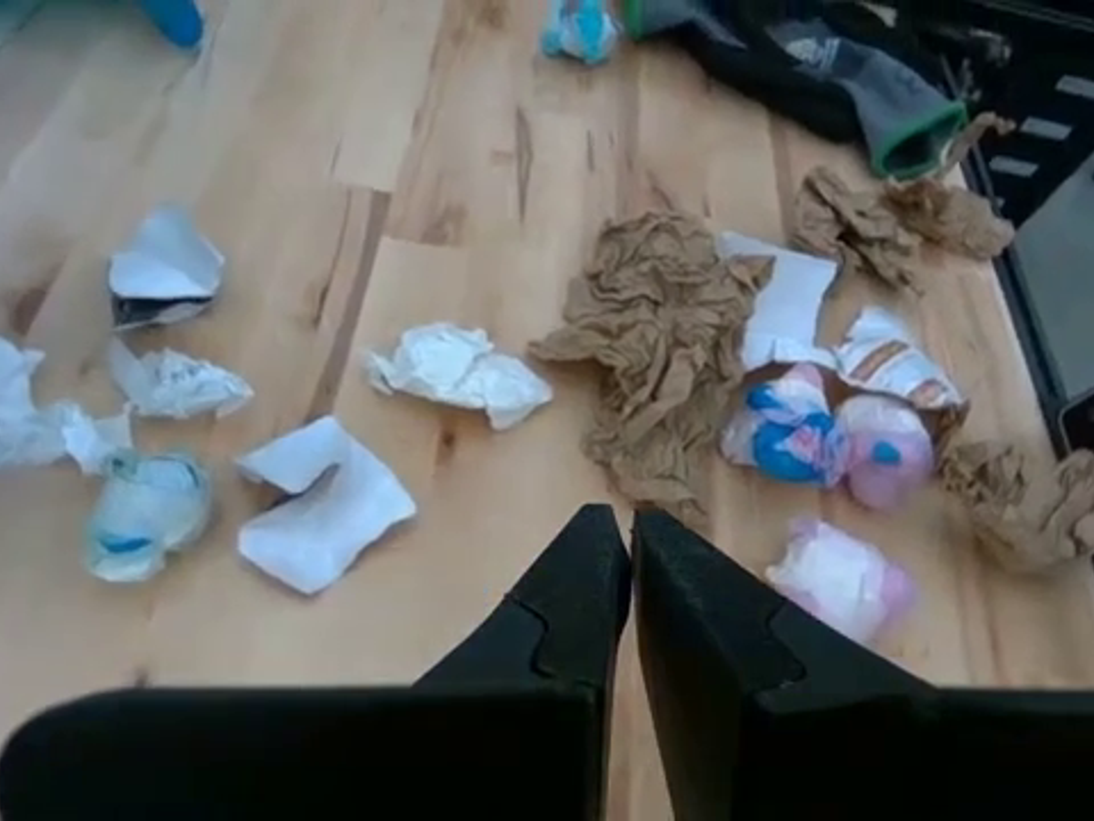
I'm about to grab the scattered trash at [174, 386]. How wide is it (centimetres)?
Roughly 2.5 centimetres.
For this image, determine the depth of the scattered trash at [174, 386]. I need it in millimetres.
Close to 284 millimetres.
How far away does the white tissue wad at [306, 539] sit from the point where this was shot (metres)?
I'd say 0.278 metres.
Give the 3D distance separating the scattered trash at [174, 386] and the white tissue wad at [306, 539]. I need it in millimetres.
Looks like 79 millimetres.
